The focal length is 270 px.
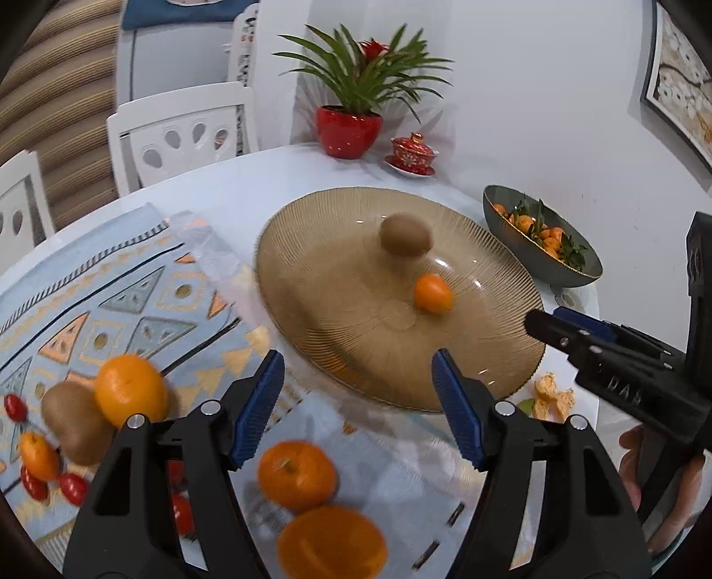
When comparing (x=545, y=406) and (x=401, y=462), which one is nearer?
(x=401, y=462)

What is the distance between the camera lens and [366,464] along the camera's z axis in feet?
0.51

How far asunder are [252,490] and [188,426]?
0.375 ft

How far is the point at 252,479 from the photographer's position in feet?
0.45

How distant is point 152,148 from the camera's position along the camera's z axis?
413mm

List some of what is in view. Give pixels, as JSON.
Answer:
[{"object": "patterned placemat", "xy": [89, 307]}, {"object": "kiwi", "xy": [76, 423]}]

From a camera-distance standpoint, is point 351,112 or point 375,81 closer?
point 375,81

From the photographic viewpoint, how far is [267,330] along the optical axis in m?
0.22

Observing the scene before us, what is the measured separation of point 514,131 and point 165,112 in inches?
29.43

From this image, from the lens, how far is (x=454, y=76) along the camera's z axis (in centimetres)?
45.9

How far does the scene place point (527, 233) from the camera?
389mm

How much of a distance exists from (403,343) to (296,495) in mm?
166

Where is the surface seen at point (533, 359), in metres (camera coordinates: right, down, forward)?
(0.141, 0.058, 0.179)

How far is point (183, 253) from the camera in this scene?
25.4 centimetres

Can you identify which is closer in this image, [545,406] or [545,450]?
[545,450]

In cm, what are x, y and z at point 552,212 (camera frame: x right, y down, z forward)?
(42.8, -16.0, 47.3)

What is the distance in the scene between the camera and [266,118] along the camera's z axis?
623mm

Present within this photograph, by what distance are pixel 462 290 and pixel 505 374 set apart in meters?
0.13
